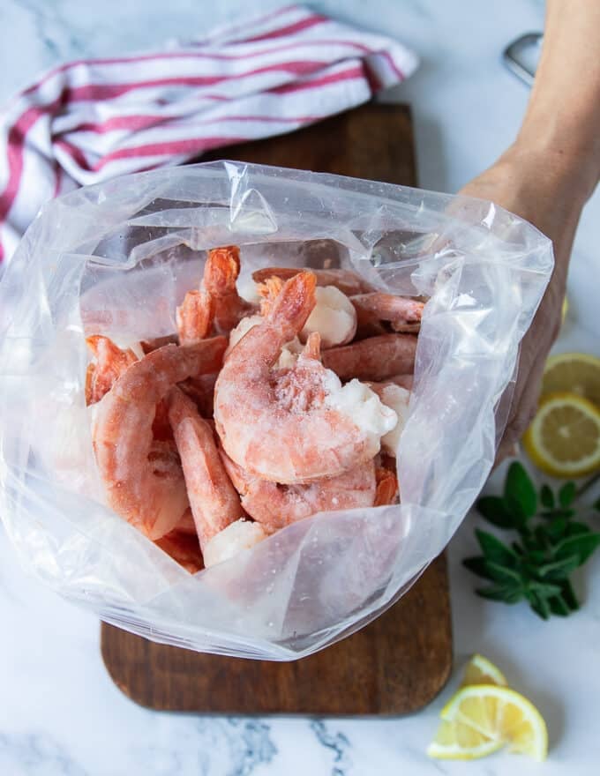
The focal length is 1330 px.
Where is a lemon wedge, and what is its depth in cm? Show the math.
Location: (489, 725)
Endpoints: (439, 727), (544, 723)
Apparent size = √((544 − 439)² + (727 − 723)²) = 105 px
Actual size ≈ 5.8 cm
Distance = focal length × actual size ÷ apparent size = 1330 × 5.8 ÷ 105 = 73.5 cm
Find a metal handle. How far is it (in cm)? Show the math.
Location: (521, 56)
Endpoints: (519, 77), (528, 33)
Apparent size = √((528 − 519)² + (77 − 33)²) = 45 px
Actual size ≈ 3.0 cm
Distance = focal length × actual size ÷ apparent size = 1330 × 3.0 ÷ 45 = 88.7 cm
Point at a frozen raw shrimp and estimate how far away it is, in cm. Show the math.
Location: (294, 402)
Endpoints: (255, 326), (331, 476)
Apparent size = √((331 − 255)² + (476 − 326)²) = 168 px
Actual size ≈ 7.4 cm
Distance = focal length × actual size ÷ apparent size = 1330 × 7.4 ÷ 168 = 58.6 cm
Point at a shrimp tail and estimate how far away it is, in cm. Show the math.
Location: (202, 468)
Endpoints: (176, 387), (221, 530)
Apparent size = √((221 − 176)² + (530 − 387)²) = 150 px
Actual size ≈ 6.9 cm
Distance = focal length × actual size ÷ apparent size = 1330 × 6.9 ÷ 150 = 61.2 cm
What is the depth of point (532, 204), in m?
0.677
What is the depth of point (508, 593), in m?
0.744
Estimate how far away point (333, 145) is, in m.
0.840
